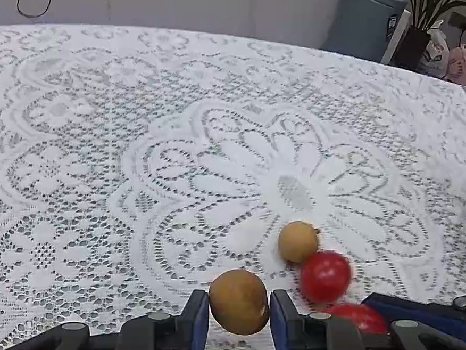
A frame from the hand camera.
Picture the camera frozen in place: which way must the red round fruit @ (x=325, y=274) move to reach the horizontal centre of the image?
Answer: Left.
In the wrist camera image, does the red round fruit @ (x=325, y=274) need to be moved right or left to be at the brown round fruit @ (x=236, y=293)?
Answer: Left.
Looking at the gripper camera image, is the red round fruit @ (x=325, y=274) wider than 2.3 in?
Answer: No.
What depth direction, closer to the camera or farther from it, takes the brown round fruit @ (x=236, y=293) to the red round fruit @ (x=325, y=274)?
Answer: Farther.
